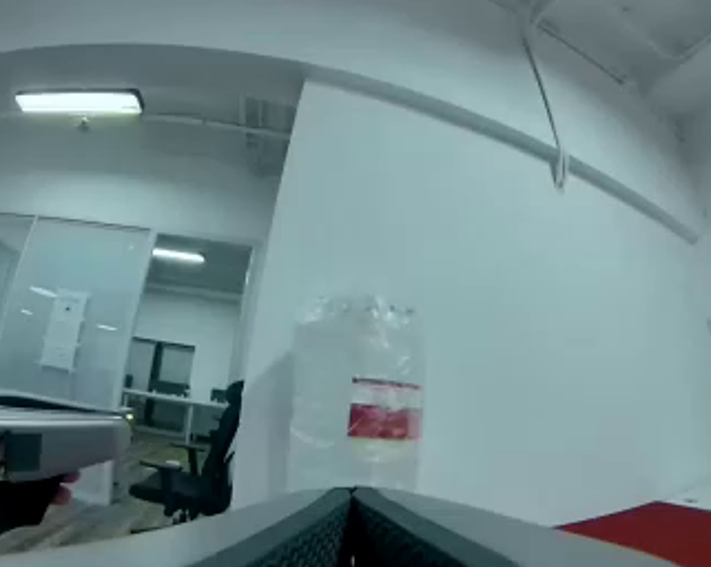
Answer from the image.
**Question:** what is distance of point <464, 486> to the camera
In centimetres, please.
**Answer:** The camera is 74.9 cm from point <464, 486>.

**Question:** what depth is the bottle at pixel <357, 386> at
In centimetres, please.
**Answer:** Roughly 50.8 cm.

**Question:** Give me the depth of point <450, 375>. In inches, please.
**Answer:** Somewhere near 32.4 in.

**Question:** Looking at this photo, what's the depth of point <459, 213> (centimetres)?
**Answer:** Maybe 97.0 cm.

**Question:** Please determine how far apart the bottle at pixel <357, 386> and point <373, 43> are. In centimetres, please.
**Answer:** 112.4 cm

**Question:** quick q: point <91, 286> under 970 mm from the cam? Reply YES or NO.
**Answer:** NO.

